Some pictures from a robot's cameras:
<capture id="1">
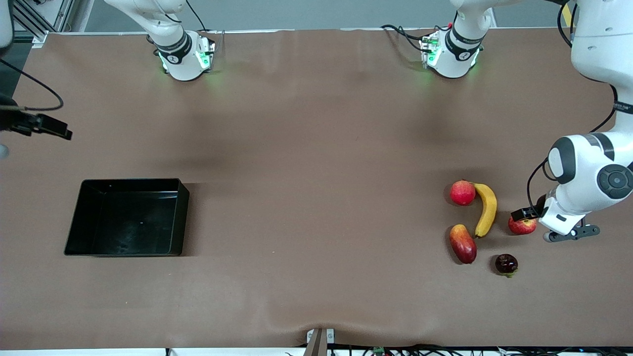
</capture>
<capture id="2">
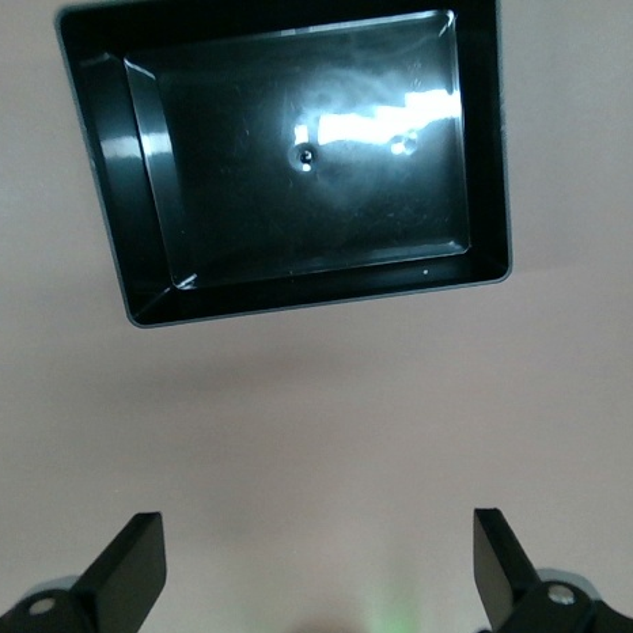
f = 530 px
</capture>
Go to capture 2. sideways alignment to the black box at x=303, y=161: left: 3.4 cm
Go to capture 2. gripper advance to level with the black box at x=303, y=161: 36.5 cm
